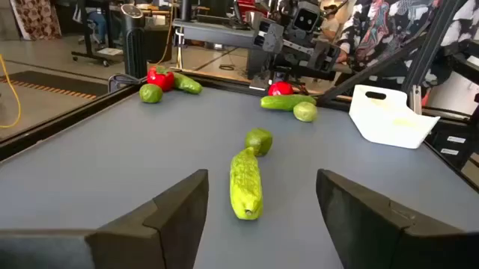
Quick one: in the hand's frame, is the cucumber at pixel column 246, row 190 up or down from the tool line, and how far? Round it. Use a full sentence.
The up/down offset of the cucumber at pixel column 246, row 190 from the tool axis, in the end effector's frame, is 10 centimetres down.
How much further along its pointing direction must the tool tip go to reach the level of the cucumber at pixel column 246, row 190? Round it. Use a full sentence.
Along where the gripper points, the separation between its tips and the cucumber at pixel column 246, row 190 is 15 centimetres.
